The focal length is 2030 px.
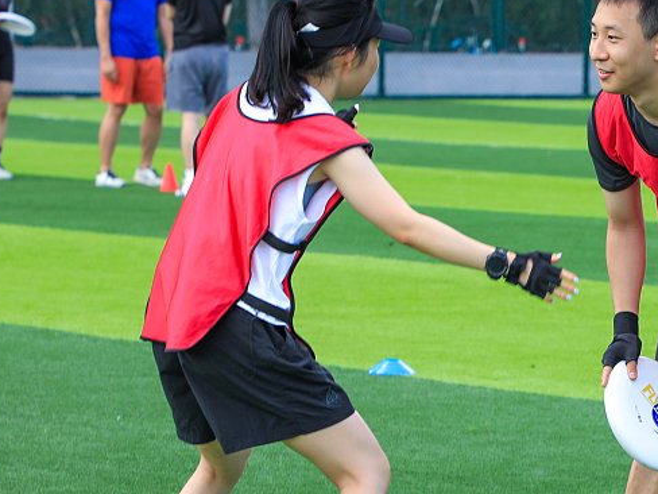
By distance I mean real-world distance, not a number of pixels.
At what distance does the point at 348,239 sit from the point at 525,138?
394 inches

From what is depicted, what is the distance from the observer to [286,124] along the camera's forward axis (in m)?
4.66

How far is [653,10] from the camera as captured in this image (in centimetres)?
498

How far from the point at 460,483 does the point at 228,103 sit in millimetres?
2515

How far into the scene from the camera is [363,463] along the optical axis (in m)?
4.75

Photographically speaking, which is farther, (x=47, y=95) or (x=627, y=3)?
(x=47, y=95)

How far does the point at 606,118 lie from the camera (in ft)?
17.3

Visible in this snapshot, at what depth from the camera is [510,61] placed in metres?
36.2

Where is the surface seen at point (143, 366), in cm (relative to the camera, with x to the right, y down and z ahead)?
(-83, 54, 916)

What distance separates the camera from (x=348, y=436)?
15.5 ft

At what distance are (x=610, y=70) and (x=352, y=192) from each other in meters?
0.81

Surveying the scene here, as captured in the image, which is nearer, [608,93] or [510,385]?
[608,93]

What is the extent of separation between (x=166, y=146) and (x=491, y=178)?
4.56m

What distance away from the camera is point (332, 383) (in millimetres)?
4728

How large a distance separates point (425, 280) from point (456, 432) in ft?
13.8

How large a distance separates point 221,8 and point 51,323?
6.49 metres

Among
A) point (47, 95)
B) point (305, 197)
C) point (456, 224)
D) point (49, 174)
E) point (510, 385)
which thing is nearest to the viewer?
point (305, 197)

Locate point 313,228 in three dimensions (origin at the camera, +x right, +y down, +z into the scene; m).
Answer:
(-0.04, -0.04, 4.74)

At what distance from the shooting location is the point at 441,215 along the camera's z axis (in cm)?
1481

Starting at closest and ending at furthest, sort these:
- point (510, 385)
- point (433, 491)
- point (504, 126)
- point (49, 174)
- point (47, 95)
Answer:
point (433, 491) → point (510, 385) → point (49, 174) → point (504, 126) → point (47, 95)

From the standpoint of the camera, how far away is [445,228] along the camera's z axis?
4519mm

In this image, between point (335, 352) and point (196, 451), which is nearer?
point (196, 451)

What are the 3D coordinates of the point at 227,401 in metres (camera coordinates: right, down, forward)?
(-0.23, 0.36, 4.69)
